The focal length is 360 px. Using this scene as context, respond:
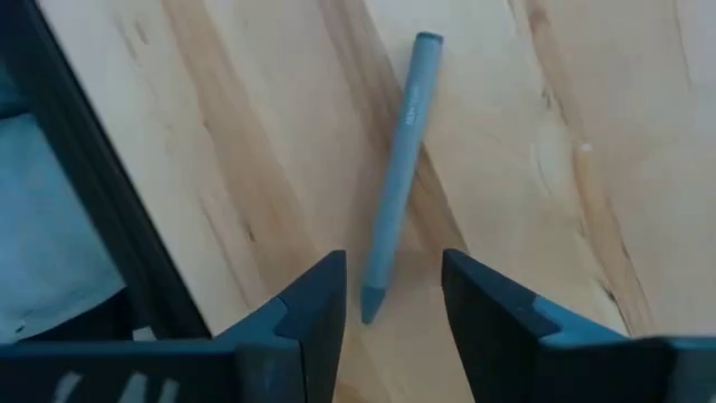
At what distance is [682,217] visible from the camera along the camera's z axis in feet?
0.334

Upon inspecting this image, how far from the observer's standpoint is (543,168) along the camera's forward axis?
0.342 feet

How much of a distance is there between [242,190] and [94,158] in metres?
0.053

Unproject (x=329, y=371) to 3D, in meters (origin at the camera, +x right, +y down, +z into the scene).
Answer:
(-0.008, 0.037, 0.080)

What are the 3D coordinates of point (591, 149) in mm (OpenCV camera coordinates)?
(64, -15, 102)

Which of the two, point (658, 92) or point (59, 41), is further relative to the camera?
point (59, 41)

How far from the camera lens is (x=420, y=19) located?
10.1 centimetres

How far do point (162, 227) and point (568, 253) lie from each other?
0.437 feet

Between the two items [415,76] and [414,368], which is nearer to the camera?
[415,76]

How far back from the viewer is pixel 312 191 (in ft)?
0.378

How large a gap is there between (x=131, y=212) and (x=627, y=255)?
0.524ft

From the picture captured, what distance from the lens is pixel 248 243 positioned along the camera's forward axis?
122 mm

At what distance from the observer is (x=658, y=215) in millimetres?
103

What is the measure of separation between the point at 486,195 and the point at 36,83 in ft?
0.493

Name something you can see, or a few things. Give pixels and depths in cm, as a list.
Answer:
- blue-grey crayon (397, 172): 10.6 cm

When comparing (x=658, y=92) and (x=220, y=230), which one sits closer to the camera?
(x=658, y=92)

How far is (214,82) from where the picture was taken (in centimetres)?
11.3

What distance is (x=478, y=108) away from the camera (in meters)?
0.104
